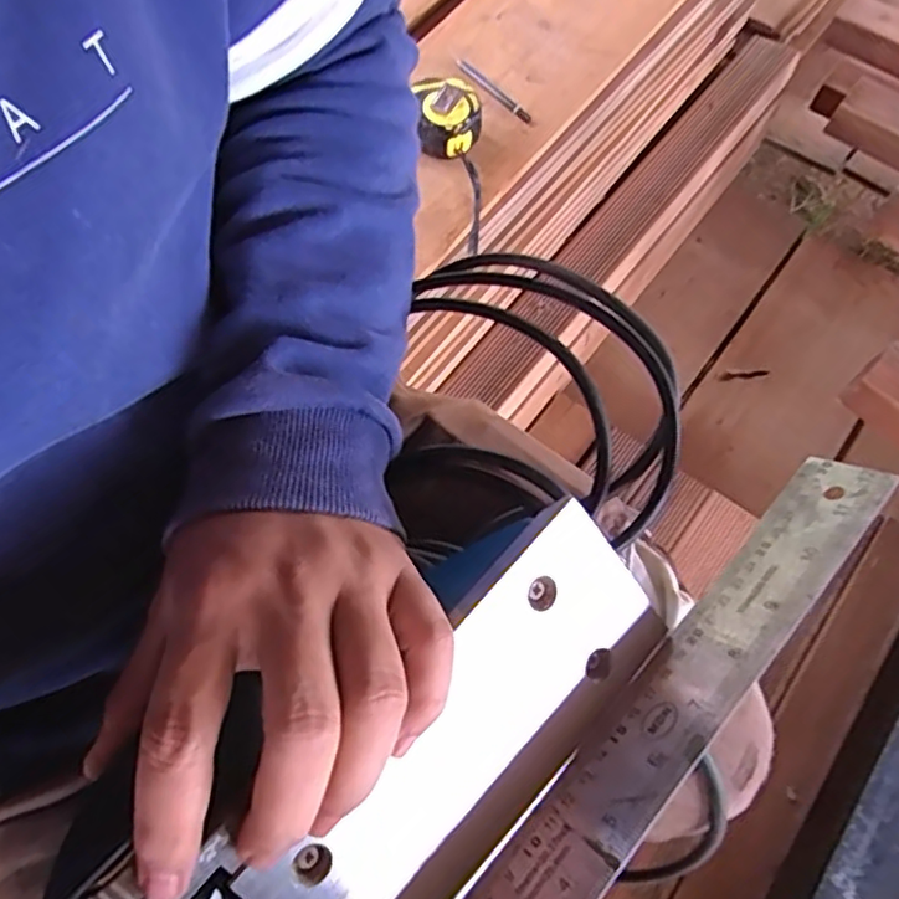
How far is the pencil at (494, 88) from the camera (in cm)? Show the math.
Opposite edges: (457, 61), (532, 122)
True span across the line of sight ≈ 10.0 cm
Span in pixels = sqrt((532 - 457)^2 + (122 - 61)^2) = 97 px
Focal length ≈ 710 px
Distance from the camera = focal length * true span / span in pixels = 710 * 10.0 / 97 = 73.2 cm
